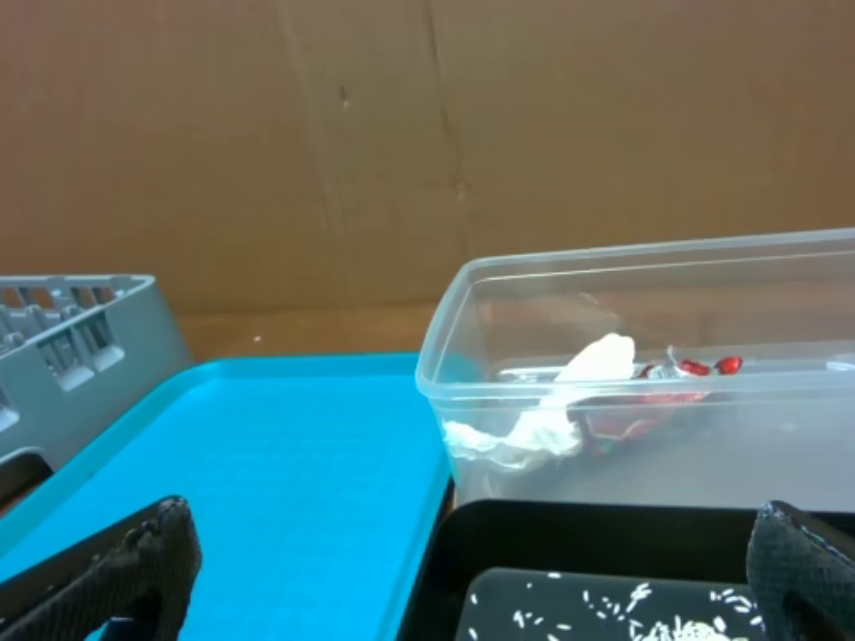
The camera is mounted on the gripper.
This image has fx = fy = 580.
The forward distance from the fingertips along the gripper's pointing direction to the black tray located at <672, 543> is 13.9 centimeters.
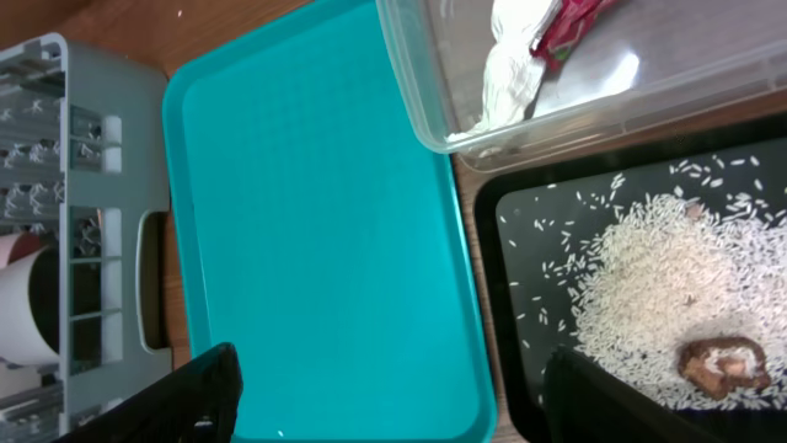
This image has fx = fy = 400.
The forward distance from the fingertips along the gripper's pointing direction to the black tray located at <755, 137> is 17.9 centimeters.
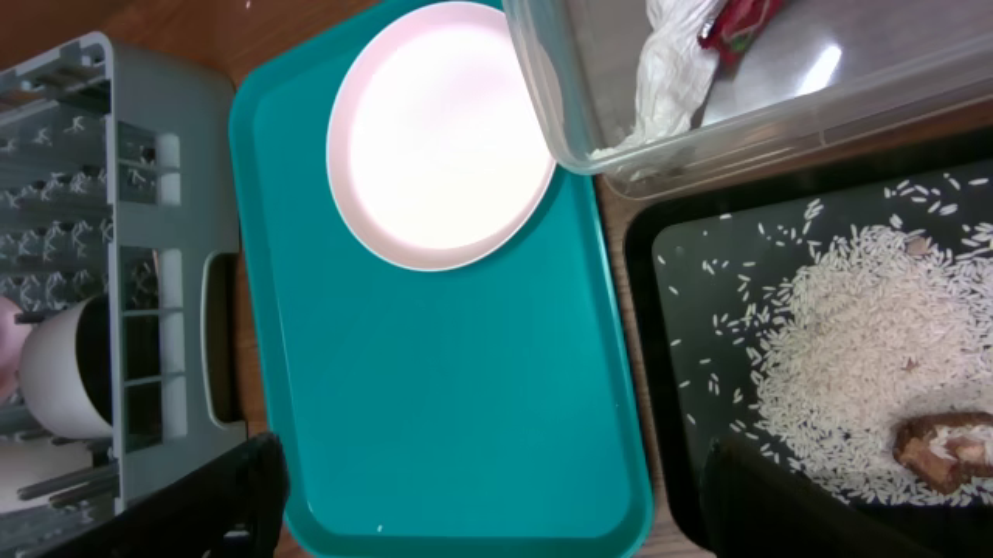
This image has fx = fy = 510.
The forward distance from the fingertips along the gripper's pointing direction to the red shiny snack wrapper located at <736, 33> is 22.1 centimeters.
